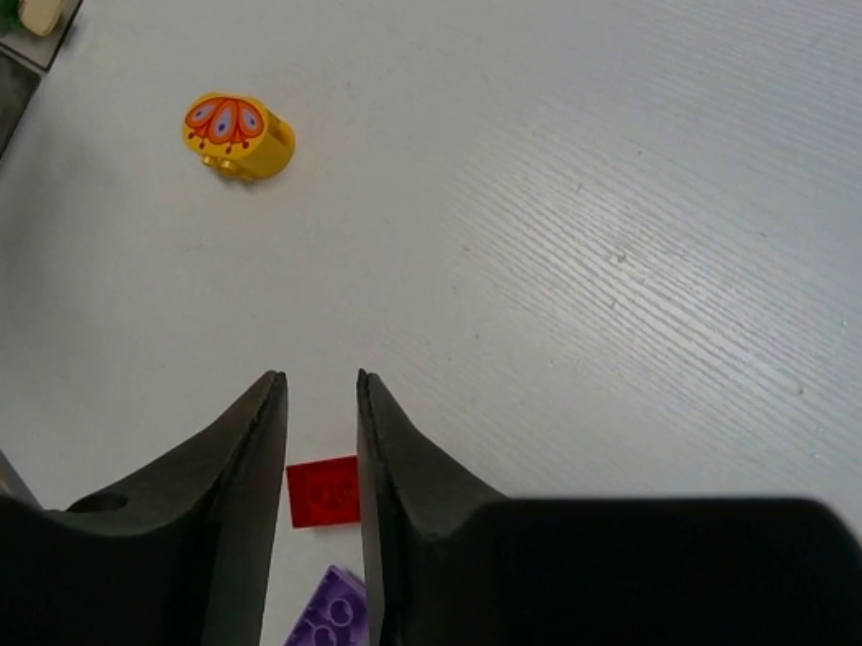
<question>Would the yellow lego at pixel [240, 138] be too wide for fingers opened to 10 centimeters?</question>
<answer>Nope</answer>
<question>How must the small red lego at pixel [324, 487] translate in the camera frame (left/right, up/down, forward/back) to arrive where the yellow lego at pixel [240, 138] is? Round it.</question>
<answer>5 centimeters left, then 19 centimeters up, then 5 centimeters forward</answer>
